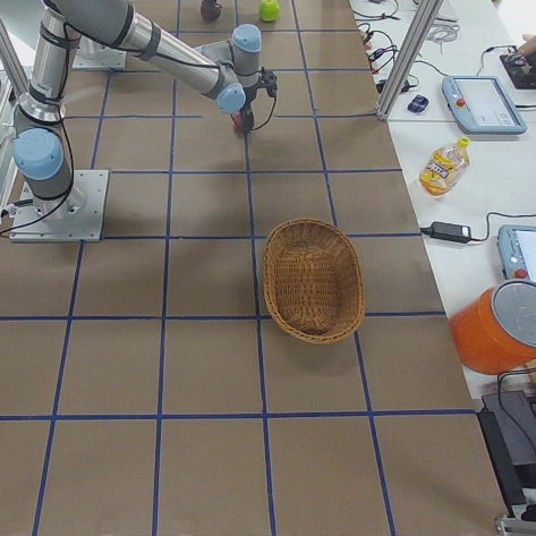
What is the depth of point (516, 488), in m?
0.88
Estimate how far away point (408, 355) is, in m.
1.01
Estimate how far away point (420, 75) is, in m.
1.63
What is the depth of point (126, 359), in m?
1.01
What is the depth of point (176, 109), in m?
1.44
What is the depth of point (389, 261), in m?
1.14
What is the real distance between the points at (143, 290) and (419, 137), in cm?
110.7
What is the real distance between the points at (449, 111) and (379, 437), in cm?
120.4
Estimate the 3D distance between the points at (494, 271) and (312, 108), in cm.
76.2
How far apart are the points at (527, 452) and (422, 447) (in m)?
0.22
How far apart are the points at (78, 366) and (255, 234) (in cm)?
58.2
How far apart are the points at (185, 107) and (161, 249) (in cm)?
57.7
